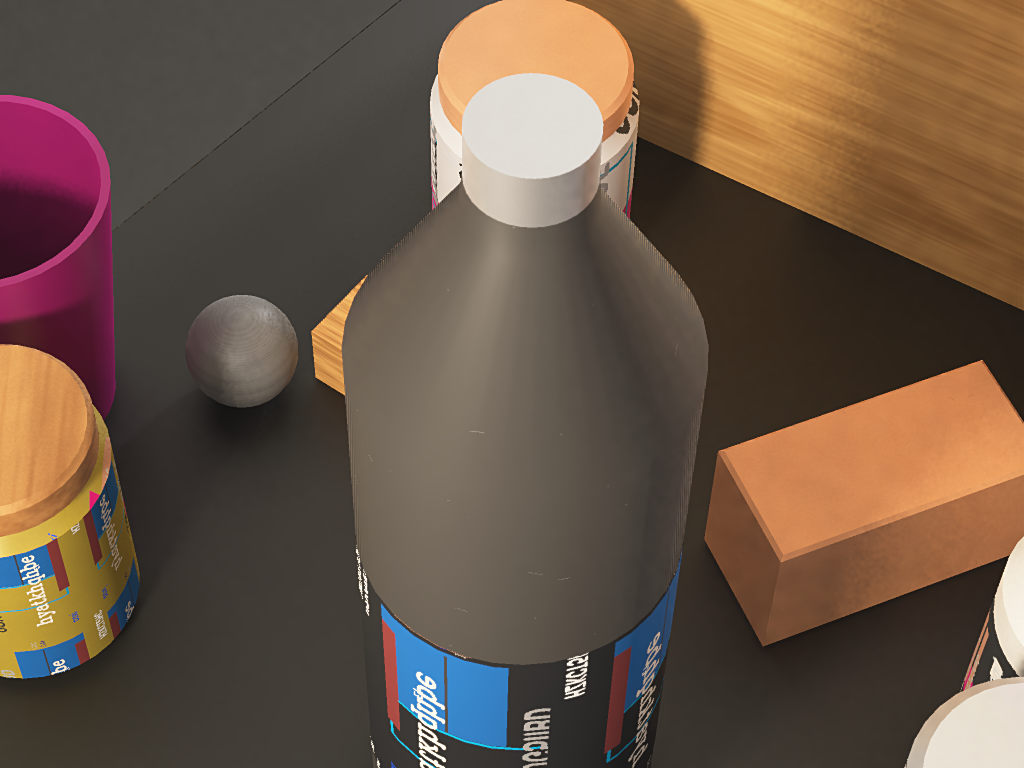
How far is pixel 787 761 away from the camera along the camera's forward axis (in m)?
0.742

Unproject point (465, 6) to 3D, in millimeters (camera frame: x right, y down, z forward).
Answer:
(-19, -155, 940)

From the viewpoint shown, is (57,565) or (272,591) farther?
(272,591)

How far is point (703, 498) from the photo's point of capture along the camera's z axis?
801 mm

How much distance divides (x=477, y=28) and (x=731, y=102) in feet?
0.366

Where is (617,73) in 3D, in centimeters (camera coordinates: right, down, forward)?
(3.6, -10.7, 78.7)

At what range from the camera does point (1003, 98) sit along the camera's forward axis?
2.558 feet

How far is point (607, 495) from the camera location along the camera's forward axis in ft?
1.737

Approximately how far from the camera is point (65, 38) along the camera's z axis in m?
2.156

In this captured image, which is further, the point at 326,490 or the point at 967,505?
the point at 326,490

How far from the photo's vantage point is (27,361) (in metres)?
0.706

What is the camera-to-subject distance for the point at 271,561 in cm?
78.3

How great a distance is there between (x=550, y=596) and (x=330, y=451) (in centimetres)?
26.3

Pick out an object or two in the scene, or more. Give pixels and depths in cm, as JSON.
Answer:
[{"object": "ball", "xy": [241, 351], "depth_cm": 79.1}, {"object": "block", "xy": [869, 501], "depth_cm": 73.4}]

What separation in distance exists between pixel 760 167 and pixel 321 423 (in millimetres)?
198

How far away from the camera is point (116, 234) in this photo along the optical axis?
867 mm

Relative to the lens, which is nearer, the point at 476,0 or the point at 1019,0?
the point at 1019,0

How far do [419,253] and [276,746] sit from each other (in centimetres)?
27.4
